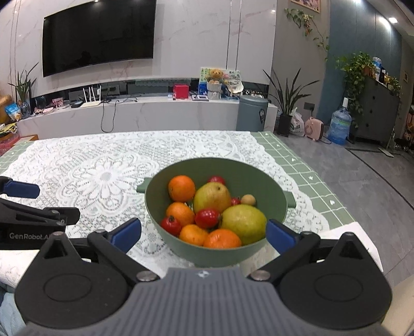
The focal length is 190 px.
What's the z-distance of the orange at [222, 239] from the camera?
0.22 m.
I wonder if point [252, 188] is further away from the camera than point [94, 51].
No.
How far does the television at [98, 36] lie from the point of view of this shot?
1.24 m.
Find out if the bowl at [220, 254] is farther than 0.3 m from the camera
No.
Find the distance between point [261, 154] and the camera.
0.56 m.
